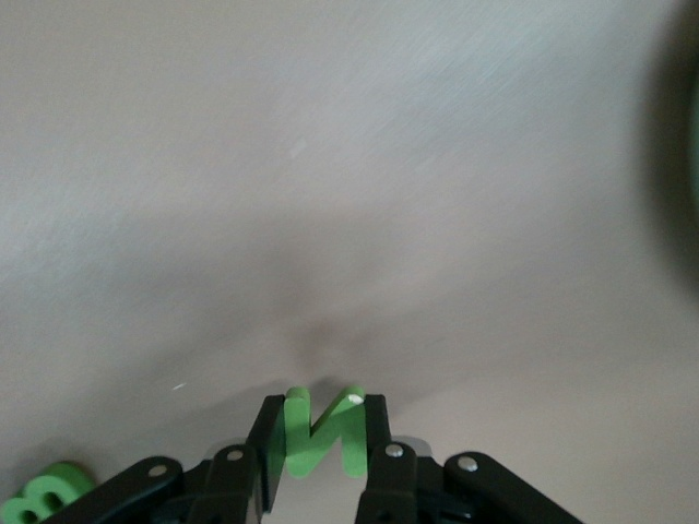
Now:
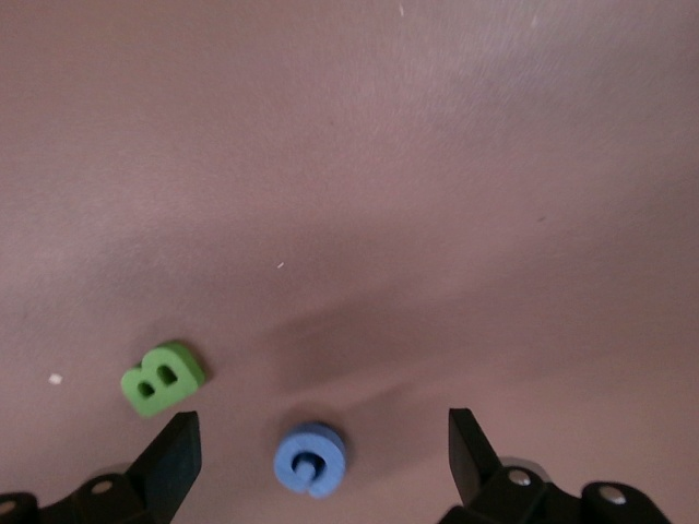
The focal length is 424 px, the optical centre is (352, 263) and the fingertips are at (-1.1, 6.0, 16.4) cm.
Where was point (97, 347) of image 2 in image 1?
out of view
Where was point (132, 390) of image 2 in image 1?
[12, 520]
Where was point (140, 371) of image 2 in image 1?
[23, 500]
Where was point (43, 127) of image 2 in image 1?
out of view
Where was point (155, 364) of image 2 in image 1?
[40, 492]
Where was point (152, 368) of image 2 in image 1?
[36, 496]
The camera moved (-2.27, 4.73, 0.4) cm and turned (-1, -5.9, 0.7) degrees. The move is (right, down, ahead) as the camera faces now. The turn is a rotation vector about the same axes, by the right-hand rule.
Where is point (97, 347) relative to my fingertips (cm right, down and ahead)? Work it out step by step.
Same point in image 1: out of view, so can't triangulate
Depth ≈ 18.5 cm
Right of the camera = (x − centre x) × depth ÷ focal length = (97 − 352) × 18.5 ÷ 424 = -11.1 cm
Down from the camera = (y − centre y) × depth ÷ focal length = (347 − 263) × 18.5 ÷ 424 = 3.7 cm
Offset = (right, down, depth) − fingertips = (-11.1, 3.7, 18.5) − (-1.1, 6.0, 16.4) = (-10.0, -2.3, 2.1) cm
Is that point where the fingertips would close? no
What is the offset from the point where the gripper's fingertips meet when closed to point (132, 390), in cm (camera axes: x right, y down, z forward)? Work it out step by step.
Same point in image 1: (12, 520)
Lens distortion: small
Corrected for the turn = (12, 520) rotated by (1, 5.9, -0.7) degrees = (84, 496)
Parallax in y = 496 − 390 = 106 px
Pixels from centre = 496 − 263 = 233 px
Depth = (focal length × move down − pixels from centre × move ahead) ÷ parallax = (424 × 4.73 − 233 × 0.4) ÷ 106 = (2005.52 − 93.2) ÷ 106 = 1912.32 ÷ 106 = 18.0 cm
Right of the camera = (x − centre x) × depth ÷ focal length = (132 − 352) × 18.0 ÷ 424 = -9.3 cm
Down from the camera = (y − centre y) × depth ÷ focal length = (390 − 263) × 18.0 ÷ 424 = 5.4 cm
Offset = (right, down, depth) − fingertips = (-9.3, 5.4, 18.0) − (-1.1, 6.0, 16.4) = (-8.2, -0.6, 1.6) cm
Is that point where the fingertips would close? no
